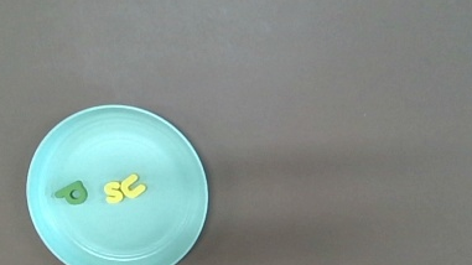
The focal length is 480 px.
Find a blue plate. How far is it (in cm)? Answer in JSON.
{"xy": [117, 225], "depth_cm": 55.1}
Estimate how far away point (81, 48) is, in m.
0.519
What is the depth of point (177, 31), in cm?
51.1
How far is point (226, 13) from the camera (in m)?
0.505
